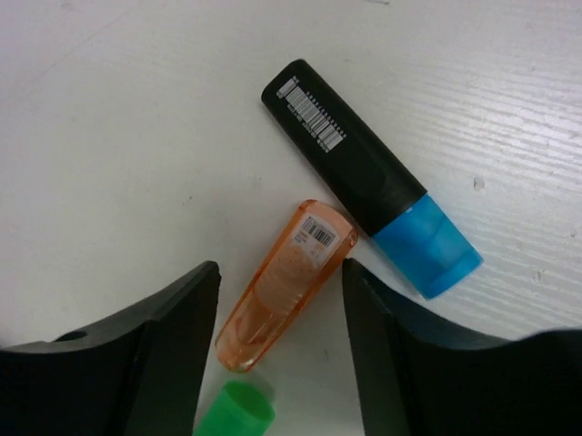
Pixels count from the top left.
**Question:** the orange translucent case how wide
**Answer:** about 2.4 cm

**Question:** I need to know which is nearer the camera, the green cap at (235, 409) or the blue cap at (427, 245).
**Answer:** the blue cap

**Question:** Say the depth of the orange translucent case.
**Answer:** about 14.3 cm

**Question:** From end to end, how long is the orange translucent case?
**Answer:** about 8.2 cm

